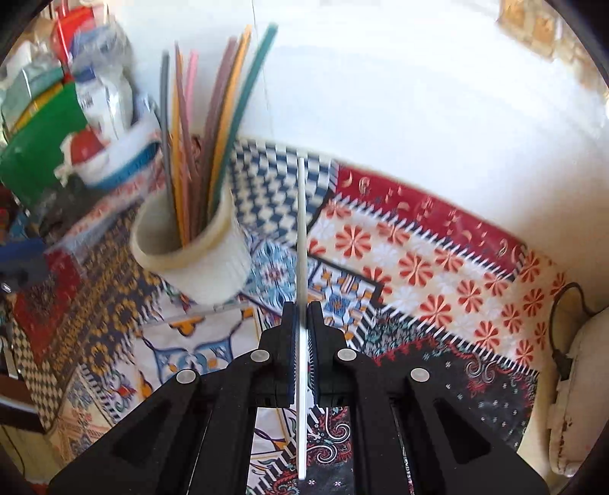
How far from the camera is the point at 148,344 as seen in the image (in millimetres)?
196

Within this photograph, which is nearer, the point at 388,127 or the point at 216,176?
the point at 216,176

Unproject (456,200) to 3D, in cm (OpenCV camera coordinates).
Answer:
(17.0, -5.4, 20.6)

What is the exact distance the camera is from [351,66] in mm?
156

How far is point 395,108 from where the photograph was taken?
0.557 feet

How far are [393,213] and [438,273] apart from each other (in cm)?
8.4

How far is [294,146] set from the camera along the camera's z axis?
26.8cm

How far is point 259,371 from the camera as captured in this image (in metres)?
0.07

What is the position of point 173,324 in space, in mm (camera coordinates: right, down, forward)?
(-127, 75, 208)

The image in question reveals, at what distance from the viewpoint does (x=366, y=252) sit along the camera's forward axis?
0.24 metres

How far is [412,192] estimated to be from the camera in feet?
0.73

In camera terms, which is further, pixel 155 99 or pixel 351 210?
pixel 155 99

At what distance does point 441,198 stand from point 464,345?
15.4 centimetres

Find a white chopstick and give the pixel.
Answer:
[300,236]

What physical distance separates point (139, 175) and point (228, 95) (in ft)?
0.92

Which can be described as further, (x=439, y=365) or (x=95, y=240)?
(x=95, y=240)

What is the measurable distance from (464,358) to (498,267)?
0.11 m

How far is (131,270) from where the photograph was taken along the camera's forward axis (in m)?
0.24

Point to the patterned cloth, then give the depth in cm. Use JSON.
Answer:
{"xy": [418, 244], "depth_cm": 23.6}
